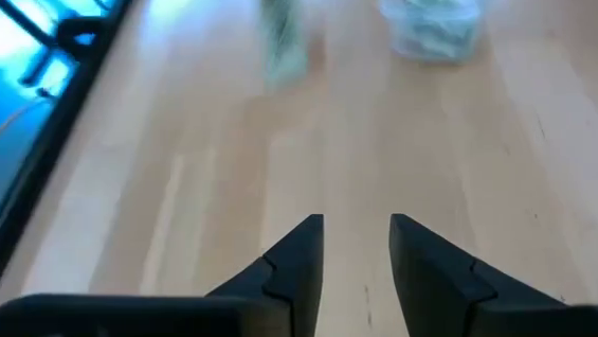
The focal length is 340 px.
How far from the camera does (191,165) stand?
307 mm

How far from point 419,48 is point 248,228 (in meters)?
0.201

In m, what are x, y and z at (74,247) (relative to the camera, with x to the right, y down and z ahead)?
(-0.190, 0.067, 0.297)

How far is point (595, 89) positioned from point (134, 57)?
0.473m

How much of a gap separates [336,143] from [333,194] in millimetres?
46

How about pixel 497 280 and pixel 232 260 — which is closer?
pixel 497 280

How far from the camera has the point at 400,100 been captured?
10.88 inches

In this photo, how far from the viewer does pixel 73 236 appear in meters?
0.304

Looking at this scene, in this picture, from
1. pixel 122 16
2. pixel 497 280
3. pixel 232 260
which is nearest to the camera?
pixel 497 280

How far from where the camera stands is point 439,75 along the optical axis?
0.912 ft

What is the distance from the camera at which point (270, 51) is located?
36.3 centimetres

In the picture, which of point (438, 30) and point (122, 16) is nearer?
point (438, 30)

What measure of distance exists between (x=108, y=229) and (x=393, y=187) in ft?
0.780

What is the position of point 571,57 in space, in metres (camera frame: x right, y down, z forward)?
(0.207, -0.084, 0.248)

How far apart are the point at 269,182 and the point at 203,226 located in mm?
60

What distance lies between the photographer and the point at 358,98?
11.49 inches

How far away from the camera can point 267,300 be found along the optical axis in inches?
2.22

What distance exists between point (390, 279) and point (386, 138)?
107mm

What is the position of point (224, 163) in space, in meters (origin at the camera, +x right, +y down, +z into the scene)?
(-0.063, -0.004, 0.297)

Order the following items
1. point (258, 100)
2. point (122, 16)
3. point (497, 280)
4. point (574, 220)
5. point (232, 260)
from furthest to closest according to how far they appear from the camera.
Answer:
1. point (122, 16)
2. point (258, 100)
3. point (232, 260)
4. point (574, 220)
5. point (497, 280)

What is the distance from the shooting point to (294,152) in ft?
0.921

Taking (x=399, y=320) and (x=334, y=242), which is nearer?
(x=399, y=320)

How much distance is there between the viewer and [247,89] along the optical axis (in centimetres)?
34.1
